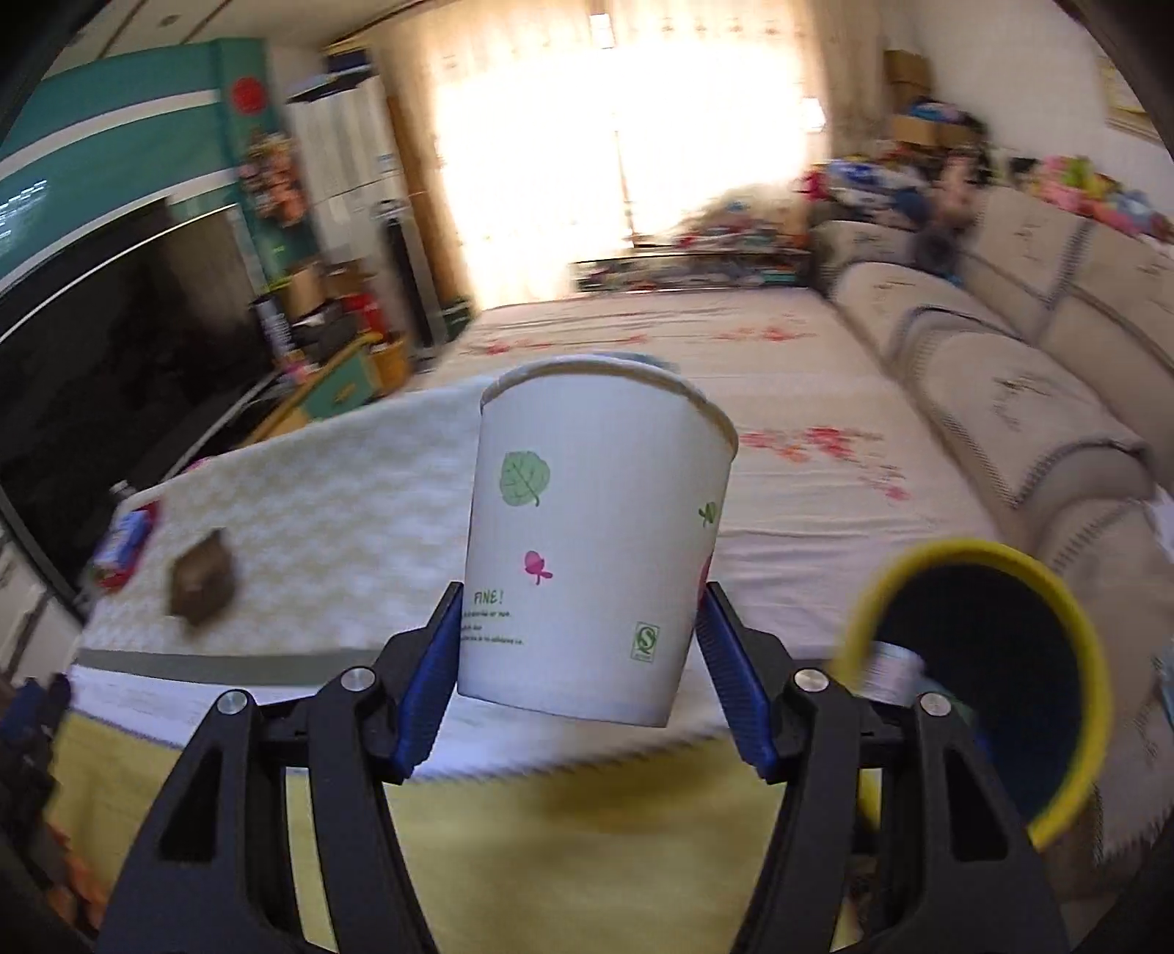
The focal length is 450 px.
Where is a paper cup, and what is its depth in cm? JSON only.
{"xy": [605, 461], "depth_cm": 9.1}
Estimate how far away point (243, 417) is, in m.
1.450
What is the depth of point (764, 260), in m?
2.081
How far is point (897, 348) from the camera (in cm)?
116.0
